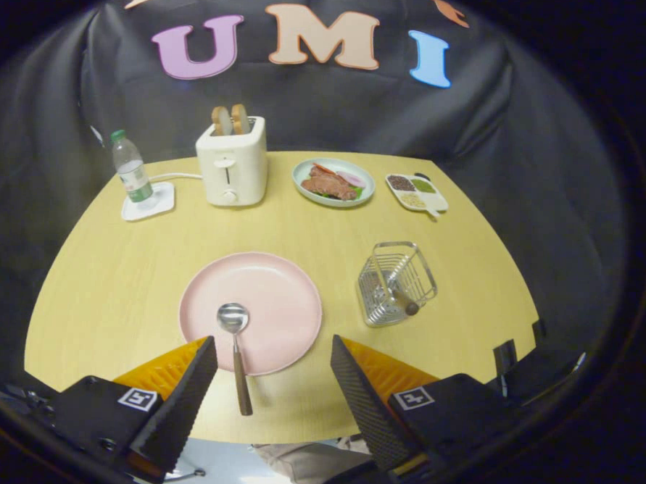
Along the camera's viewing axis, the pink plate near (276, 298) is 34.8 centimeters out.
Of the spoon near (236, 348) and the surface at (442, 198), the one in front from the camera's view is the spoon near (236, 348).
Looking through the camera, the surface at (404, 347) is about 32.6 centimeters away.
